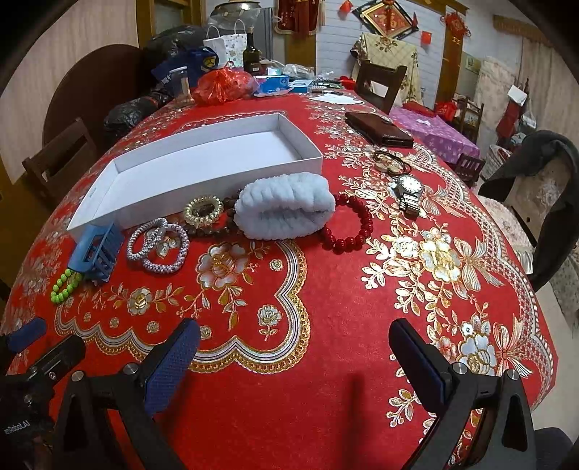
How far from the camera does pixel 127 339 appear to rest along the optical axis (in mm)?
134

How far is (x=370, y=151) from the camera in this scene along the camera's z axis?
315 mm

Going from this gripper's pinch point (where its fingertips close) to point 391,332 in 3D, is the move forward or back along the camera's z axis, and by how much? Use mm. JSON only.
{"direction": "back", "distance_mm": 20}

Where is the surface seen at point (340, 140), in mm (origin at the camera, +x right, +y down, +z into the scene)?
(85, -202, 341)

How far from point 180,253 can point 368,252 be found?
16.3 centimetres

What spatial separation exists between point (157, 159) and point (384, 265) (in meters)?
0.401

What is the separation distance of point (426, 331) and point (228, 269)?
163 mm

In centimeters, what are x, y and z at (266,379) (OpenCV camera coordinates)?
(-1.5, 7.6, 12.3)

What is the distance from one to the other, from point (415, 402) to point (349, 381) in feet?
0.168

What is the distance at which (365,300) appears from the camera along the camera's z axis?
0.516 feet

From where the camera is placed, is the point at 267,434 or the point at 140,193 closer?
the point at 267,434

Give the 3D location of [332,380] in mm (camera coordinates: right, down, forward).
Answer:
(26, 77, 122)

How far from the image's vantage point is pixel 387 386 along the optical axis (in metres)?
0.117

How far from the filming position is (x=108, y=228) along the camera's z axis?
0.174 metres

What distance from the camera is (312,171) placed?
235 mm

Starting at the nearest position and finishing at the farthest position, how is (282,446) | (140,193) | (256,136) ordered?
1. (282,446)
2. (140,193)
3. (256,136)

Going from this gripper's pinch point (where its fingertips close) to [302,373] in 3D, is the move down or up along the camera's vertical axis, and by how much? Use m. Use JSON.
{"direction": "down", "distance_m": 0.036}

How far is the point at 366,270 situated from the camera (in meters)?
0.173

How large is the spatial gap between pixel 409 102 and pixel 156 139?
2.951m

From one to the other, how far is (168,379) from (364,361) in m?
0.115

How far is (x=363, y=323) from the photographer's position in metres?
0.146

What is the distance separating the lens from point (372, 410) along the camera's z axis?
107 mm

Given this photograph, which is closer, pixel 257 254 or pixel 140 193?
pixel 257 254

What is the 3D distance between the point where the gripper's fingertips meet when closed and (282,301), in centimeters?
3.0

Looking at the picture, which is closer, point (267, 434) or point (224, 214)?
point (267, 434)

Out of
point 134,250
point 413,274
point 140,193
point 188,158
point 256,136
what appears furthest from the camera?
point 256,136

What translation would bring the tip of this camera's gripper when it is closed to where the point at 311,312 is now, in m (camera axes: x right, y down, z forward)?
(0.013, 0.002, 0.023)
